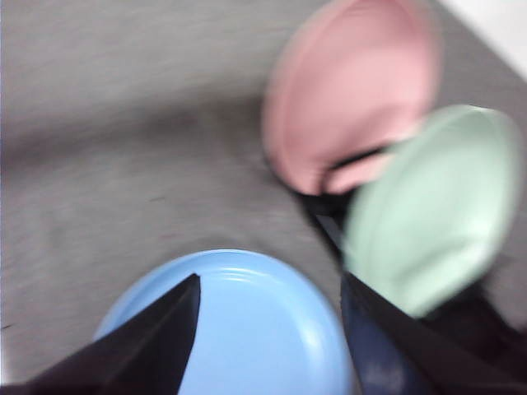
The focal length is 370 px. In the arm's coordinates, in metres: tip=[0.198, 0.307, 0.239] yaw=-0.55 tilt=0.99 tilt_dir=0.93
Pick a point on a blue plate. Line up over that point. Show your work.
Blue plate: at (269, 335)
Where the gripper would land: (229, 387)
Error right in the image ≈ 0.032 m
Error up in the image ≈ 0.040 m
Image right, in the arm's axes = (cos(yaw), sin(yaw)) = (cos(-0.55), sin(-0.55)) = (0.853, -0.523)
Image up, in the arm's axes = (-sin(yaw), cos(yaw)) = (0.523, 0.853)
Move = error right × image right + error up × image up = 0.032 × (0.853, -0.523) + 0.040 × (0.523, 0.853) = (0.048, 0.017) m
Goal = tip + move = (0.198, 0.307) + (0.048, 0.017) = (0.246, 0.324) m
Distance to move = √(0.048² + 0.017²) = 0.051 m
Lined up before the move (within 0.02 m)? 0.051 ≥ 0.02, so no
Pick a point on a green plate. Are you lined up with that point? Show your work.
Green plate: at (426, 226)
Where the gripper would land: (229, 387)
Error right in the image ≈ 0.166 m
Error up in the image ≈ 0.129 m
Image right, in the arm's axes = (cos(yaw), sin(yaw)) = (cos(-0.55), sin(-0.55)) = (0.853, -0.523)
Image up, in the arm's axes = (-sin(yaw), cos(yaw)) = (0.523, 0.853)
Move = error right × image right + error up × image up = 0.166 × (0.853, -0.523) + 0.129 × (0.523, 0.853) = (0.209, 0.023) m
Goal = tip + move = (0.198, 0.307) + (0.209, 0.023) = (0.407, 0.330) m
Distance to move = √(0.209² + 0.023²) = 0.210 m
Lined up (within 0.02 m)? 0.210 ≥ 0.02, so no
